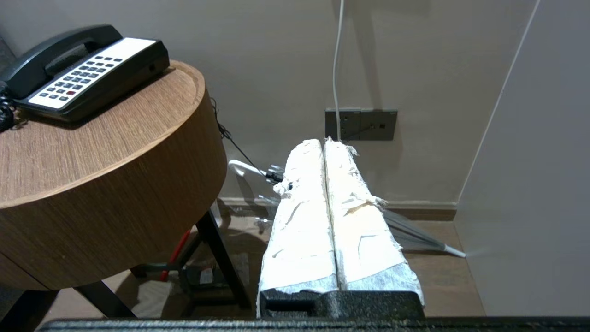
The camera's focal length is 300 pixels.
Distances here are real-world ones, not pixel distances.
Compute the norm of the vector from the point at (376, 156) to the point at (146, 229). Roughly is fine.
Answer:
That's roughly 24 in.
Distance from camera: which is greater, the point at (376, 156) or the point at (406, 23)?
Answer:
The more distant is the point at (376, 156).
how far is the point at (174, 235) from the point at (235, 162) in real life
Roughly is fine.
Answer:
Straight line: 18 in.
Which is the closer of the two, the point at (445, 162) or the point at (146, 229)?
Answer:
It's the point at (146, 229).
Tell me if the point at (174, 235) is nearer to the camera than 30 in. (yes/no)
Answer:
Yes
What depth would a depth sensor at the camera report for the point at (235, 162)? Roughly is fine.
Answer:
34 in, roughly.
